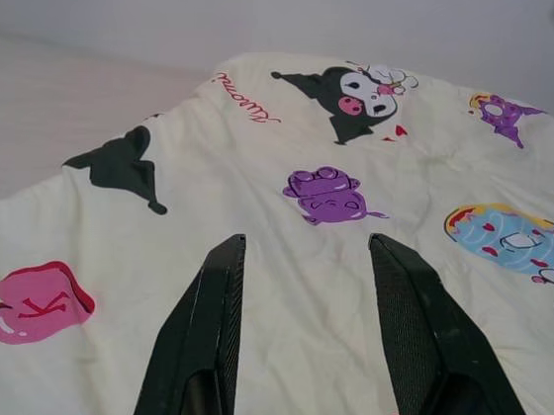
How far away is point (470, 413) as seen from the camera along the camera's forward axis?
68mm

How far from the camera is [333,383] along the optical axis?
0.250 meters

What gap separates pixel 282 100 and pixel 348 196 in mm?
233

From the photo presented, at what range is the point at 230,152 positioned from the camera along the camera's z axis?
462 mm

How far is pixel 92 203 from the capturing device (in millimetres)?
345

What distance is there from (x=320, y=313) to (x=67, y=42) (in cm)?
93.7

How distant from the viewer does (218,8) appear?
823 millimetres

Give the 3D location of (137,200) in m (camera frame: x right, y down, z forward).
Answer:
(-0.125, -0.007, 0.358)

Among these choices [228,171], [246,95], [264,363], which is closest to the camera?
[264,363]

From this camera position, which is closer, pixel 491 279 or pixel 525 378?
pixel 525 378

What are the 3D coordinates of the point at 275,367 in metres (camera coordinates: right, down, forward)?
(-0.001, 0.098, 0.251)

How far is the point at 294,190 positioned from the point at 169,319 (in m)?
0.352

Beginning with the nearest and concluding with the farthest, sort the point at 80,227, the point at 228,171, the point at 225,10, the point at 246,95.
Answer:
1. the point at 80,227
2. the point at 228,171
3. the point at 246,95
4. the point at 225,10

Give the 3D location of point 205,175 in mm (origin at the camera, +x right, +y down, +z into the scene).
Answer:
(-74, -33, 413)

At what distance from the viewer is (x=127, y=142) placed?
0.429 metres

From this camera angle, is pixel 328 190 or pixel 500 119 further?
pixel 500 119

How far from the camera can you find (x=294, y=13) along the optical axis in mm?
798

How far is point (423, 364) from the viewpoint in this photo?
7.6 centimetres

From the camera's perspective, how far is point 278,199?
40.1 cm

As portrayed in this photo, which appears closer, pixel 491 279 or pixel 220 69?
pixel 491 279

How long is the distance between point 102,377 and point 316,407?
0.122m

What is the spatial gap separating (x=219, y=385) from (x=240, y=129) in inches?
18.09

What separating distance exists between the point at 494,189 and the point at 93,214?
1.507 feet
